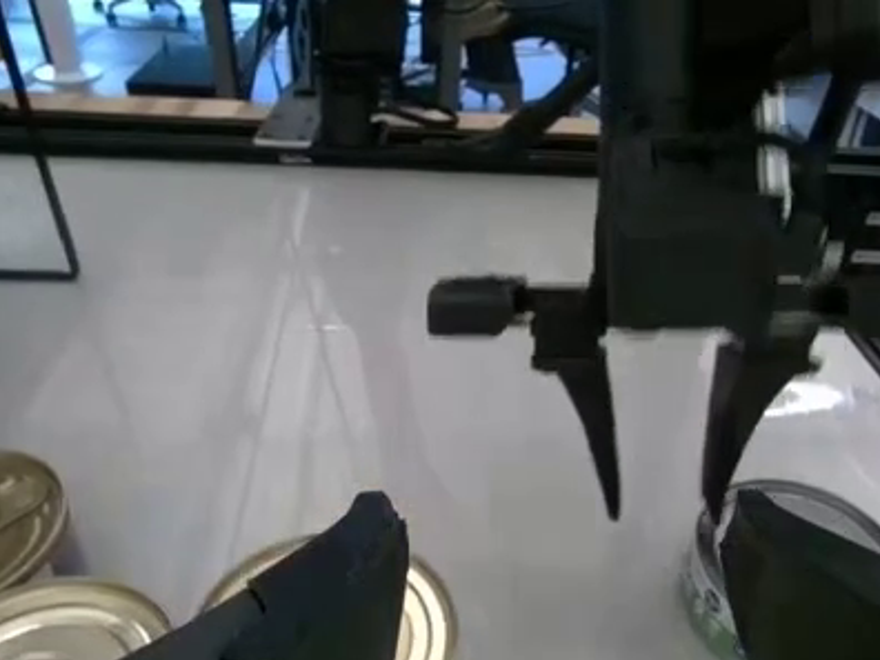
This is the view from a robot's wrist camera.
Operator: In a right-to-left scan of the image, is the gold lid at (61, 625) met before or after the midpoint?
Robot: after
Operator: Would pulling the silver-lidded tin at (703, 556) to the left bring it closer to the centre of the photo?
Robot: yes
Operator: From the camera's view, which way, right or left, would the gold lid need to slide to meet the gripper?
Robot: right
